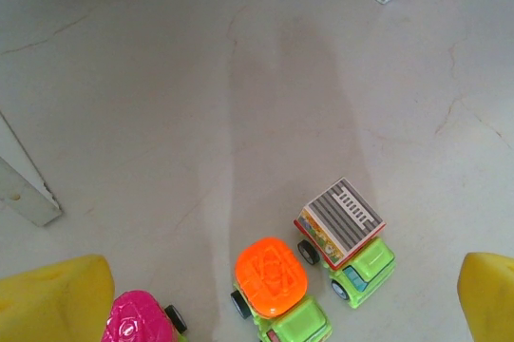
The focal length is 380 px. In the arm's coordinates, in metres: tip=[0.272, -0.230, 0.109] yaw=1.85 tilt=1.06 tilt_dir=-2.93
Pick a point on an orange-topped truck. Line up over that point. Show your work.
Orange-topped truck: pixel (271, 282)
Going straight down, the gripper lands at: (266, 314)
Gap right in the picture ≈ 0.002 m
Gap up in the picture ≈ 0.011 m
Picture right, in the arm's axes = (cos(yaw), sin(yaw)) = (cos(1.85), sin(1.85)) = (-0.276, 0.961)
Picture up, in the arm's axes = (-sin(yaw), cos(yaw)) = (-0.961, -0.276)
Move = gap right × picture right + gap up × picture up = 0.002 × (-0.276, 0.961) + 0.011 × (-0.961, -0.276) = (-0.011, -0.001) m
Goal = tip + move = (0.272, -0.230) + (-0.011, -0.001) = (0.261, -0.231) m
Length of the move = √((-0.011)² + (-0.001)²) = 0.011 m
Lined up before moving (within 0.02 m)? 0.011 < 0.02, so yes
